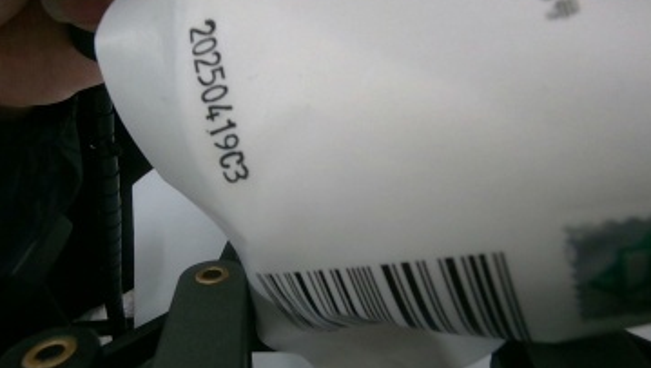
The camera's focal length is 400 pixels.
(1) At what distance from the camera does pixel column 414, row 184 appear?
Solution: 52 millimetres, roughly.
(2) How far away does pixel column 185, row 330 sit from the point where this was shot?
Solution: It's about 65 millimetres away.
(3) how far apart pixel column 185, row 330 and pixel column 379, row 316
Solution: The distance is about 32 millimetres.
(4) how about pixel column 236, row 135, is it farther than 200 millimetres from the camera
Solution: No.
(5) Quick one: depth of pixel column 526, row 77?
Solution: The camera is 47 millimetres from pixel column 526, row 77.
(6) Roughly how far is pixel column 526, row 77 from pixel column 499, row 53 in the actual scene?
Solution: Best guess: 4 millimetres.
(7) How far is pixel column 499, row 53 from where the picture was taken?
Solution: Maybe 48 millimetres.
